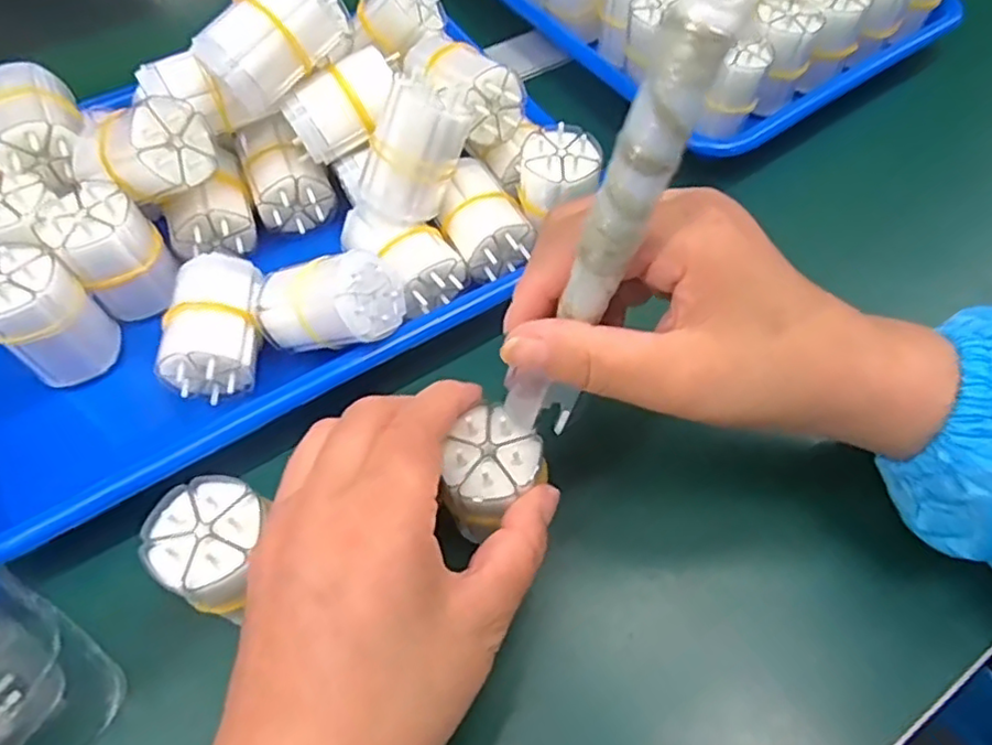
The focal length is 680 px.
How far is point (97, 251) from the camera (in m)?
0.302
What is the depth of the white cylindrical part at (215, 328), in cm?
31.2
